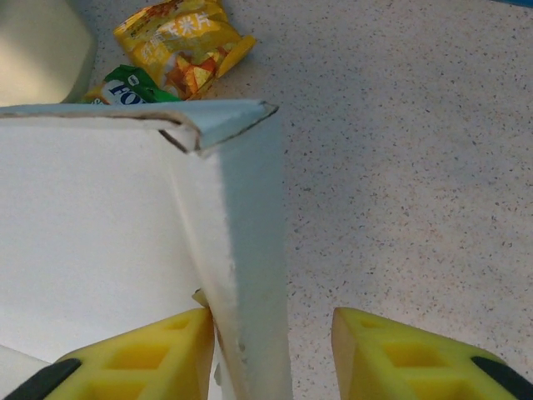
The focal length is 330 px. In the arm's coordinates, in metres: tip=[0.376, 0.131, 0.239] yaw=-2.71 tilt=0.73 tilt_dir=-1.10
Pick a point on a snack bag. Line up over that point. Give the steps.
Snack bag: pixel (184, 41)
Where the gripper would land: (281, 304)
Gap right in the picture ~ -0.099 m
Gap up in the picture ~ 0.271 m
Picture right, in the arm's axes = (cos(yaw), sin(yaw)) = (cos(-2.71), sin(-2.71)) = (-0.908, -0.418)
Picture up, in the arm's axes = (-sin(yaw), cos(yaw)) = (0.418, -0.908)
Move = gap right * picture right + gap up * picture up = -0.099 * (-0.908, -0.418) + 0.271 * (0.418, -0.908) = (0.203, -0.205) m
Goal = tip + move = (0.376, 0.131) + (0.203, -0.205) = (0.579, -0.074) m
Length of the move = sqrt(0.203**2 + (-0.205)**2) = 0.289 m
Lined up already (within 0.02 m)? 0.289 >= 0.02, so no
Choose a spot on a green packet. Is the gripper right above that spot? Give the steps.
Green packet: pixel (128, 85)
Where the gripper would land: (281, 304)
Gap right in the picture ~ -0.161 m
Gap up in the picture ~ 0.228 m
Picture right, in the arm's axes = (cos(yaw), sin(yaw)) = (cos(-2.71), sin(-2.71)) = (-0.908, -0.418)
Picture up, in the arm's axes = (-sin(yaw), cos(yaw)) = (0.418, -0.908)
Move = gap right * picture right + gap up * picture up = -0.161 * (-0.908, -0.418) + 0.228 * (0.418, -0.908) = (0.241, -0.140) m
Goal = tip + move = (0.376, 0.131) + (0.241, -0.140) = (0.617, -0.009) m
Length of the move = sqrt(0.241**2 + (-0.140)**2) = 0.279 m
Lined up (within 0.02 m)? 0.279 >= 0.02, so no
